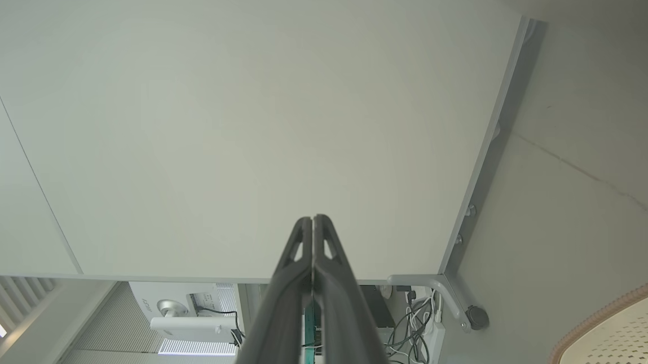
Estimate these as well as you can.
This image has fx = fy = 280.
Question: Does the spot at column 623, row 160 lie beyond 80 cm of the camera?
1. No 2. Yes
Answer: 1

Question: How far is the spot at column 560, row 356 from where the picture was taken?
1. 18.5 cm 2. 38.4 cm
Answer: 2

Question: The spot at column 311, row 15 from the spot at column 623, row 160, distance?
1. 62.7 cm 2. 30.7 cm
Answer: 1

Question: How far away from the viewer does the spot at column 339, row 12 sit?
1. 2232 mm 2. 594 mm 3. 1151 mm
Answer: 2

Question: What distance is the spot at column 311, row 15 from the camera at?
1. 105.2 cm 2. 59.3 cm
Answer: 2

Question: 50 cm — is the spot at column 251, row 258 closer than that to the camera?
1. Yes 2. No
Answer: 2

